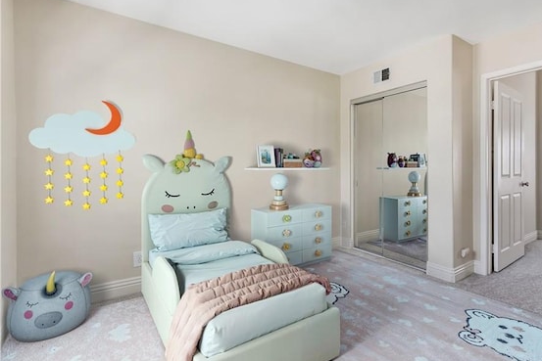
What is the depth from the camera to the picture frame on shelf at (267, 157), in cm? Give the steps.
Opposite edges: (266, 144), (266, 167)
Real span parallel to the image plane ~ 26.4 cm
Span in pixels = 167 - 144 = 23 px
Focal length ~ 300 px
Depth = focal length * real span / span in pixels = 300 * 26.4 / 23 = 344.3 cm
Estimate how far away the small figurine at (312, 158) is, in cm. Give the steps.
Opposite edges: (302, 160), (322, 160)
Real span parallel to the image plane ~ 25.0 cm
Span in pixels = 322 - 302 = 20 px
Depth = focal length * real span / span in pixels = 300 * 25.0 / 20 = 375.0 cm
